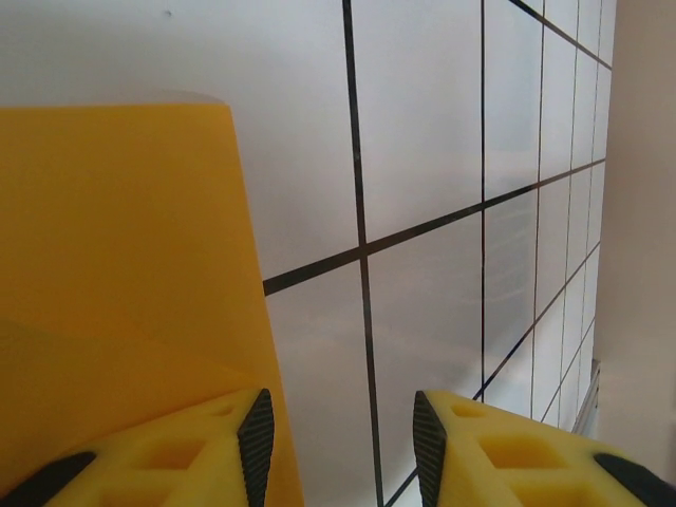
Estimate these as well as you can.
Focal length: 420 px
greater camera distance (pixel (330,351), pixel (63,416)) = pixel (330,351)
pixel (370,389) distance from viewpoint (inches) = 5.5
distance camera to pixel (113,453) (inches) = 2.6
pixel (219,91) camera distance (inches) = 3.4
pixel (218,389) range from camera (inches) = 3.4
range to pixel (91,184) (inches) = 2.5
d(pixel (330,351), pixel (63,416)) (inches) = 2.8
